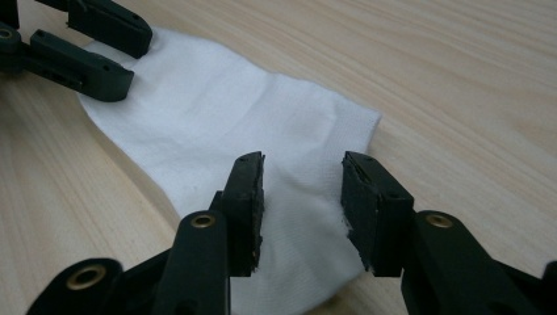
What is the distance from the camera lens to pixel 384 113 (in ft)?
0.455

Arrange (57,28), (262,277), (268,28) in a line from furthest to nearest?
1. (57,28)
2. (268,28)
3. (262,277)

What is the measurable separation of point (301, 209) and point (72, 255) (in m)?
0.102

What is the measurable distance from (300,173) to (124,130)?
10.0cm

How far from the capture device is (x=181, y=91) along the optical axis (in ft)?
0.507

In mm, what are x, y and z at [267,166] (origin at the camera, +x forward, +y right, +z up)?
(106, -4, -3)

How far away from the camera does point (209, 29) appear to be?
0.605 ft

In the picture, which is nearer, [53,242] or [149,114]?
[53,242]

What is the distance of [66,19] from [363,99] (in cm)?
22.2

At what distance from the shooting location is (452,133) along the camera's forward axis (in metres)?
0.130

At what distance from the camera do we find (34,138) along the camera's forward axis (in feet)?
0.512

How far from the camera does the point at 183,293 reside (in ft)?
0.155

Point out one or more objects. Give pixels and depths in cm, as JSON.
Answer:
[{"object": "fabric", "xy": [217, 124], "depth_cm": 13.0}]

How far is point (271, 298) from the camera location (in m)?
0.083

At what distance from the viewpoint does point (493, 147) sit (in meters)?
0.124

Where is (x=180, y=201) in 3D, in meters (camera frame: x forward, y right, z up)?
(0.102, -0.035, -0.016)

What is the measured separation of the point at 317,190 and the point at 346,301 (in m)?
0.043

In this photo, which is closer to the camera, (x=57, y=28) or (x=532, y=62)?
(x=532, y=62)
